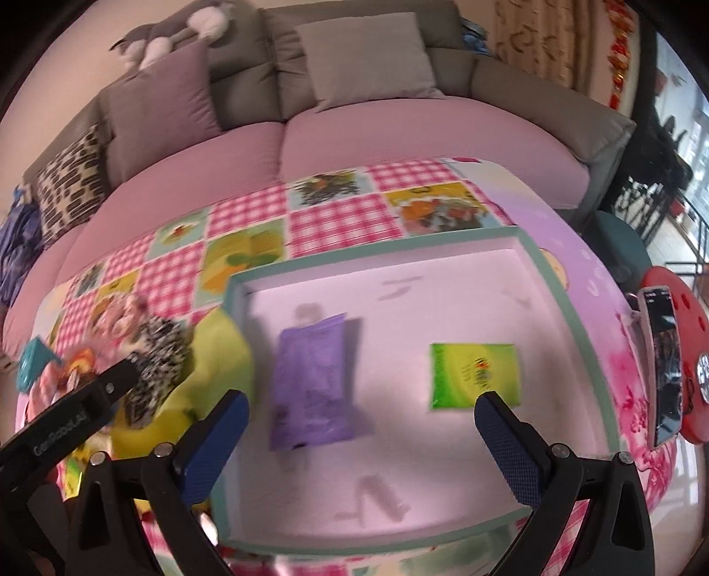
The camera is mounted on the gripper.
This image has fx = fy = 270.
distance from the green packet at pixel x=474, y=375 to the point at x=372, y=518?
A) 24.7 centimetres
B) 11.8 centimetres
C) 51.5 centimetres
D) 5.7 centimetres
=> B) 11.8 centimetres
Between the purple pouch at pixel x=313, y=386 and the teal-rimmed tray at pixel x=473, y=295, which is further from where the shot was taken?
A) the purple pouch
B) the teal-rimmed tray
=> B) the teal-rimmed tray
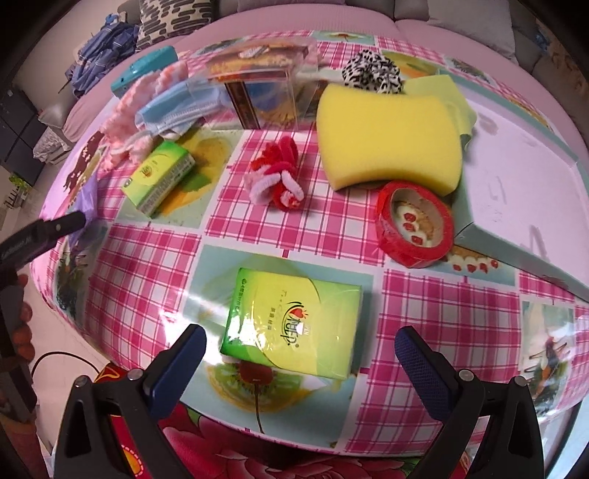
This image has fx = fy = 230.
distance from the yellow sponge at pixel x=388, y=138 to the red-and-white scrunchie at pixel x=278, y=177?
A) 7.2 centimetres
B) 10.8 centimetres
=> A) 7.2 centimetres
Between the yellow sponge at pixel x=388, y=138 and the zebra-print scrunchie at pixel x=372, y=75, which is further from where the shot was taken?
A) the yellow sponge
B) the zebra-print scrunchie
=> B) the zebra-print scrunchie
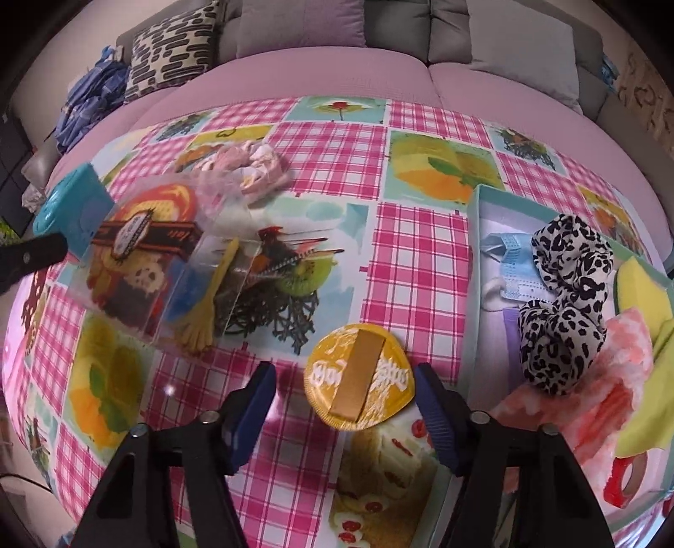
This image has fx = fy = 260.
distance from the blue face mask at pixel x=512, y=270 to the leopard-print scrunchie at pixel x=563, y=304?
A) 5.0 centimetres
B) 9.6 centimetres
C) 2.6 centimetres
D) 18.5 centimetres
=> A) 5.0 centimetres
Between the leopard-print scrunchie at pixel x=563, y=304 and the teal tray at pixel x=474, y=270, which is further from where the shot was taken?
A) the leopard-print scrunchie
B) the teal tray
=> B) the teal tray
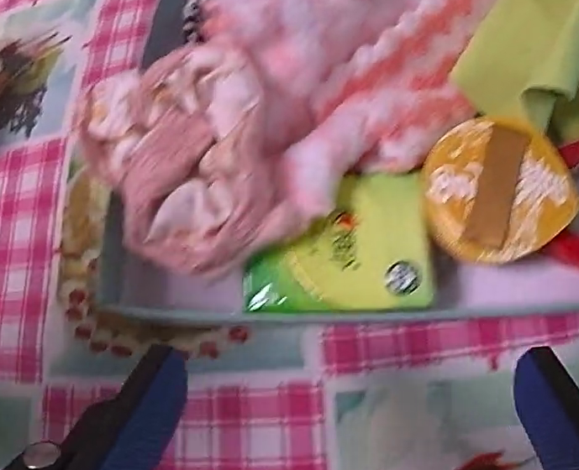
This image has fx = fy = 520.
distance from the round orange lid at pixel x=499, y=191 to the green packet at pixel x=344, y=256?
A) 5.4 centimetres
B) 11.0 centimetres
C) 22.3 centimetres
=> A) 5.4 centimetres
